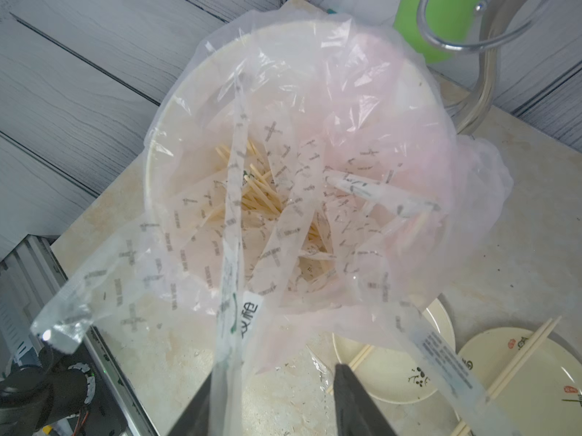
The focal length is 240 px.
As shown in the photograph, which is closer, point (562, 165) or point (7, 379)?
point (7, 379)

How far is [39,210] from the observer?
1.460 feet

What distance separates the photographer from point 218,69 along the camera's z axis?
0.18 m

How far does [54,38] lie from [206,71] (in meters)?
0.34

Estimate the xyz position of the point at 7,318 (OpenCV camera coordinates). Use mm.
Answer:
(-520, 170, 420)

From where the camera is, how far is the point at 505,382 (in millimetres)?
293

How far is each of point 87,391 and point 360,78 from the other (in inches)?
20.64

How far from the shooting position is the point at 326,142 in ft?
0.60

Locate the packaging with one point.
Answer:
[229,233]

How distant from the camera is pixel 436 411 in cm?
29.9

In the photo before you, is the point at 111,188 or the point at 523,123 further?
the point at 111,188

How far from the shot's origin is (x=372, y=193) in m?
0.15

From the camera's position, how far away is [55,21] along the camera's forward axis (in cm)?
32.9

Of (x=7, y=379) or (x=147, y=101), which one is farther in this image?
(x=147, y=101)

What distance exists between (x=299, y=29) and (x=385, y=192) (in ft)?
0.39

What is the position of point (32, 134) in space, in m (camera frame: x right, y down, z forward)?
(-0.405, -0.121, 0.376)

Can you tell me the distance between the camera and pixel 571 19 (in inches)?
12.02

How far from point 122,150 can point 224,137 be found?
0.41m

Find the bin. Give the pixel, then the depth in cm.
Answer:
(151,158), 16.1 cm
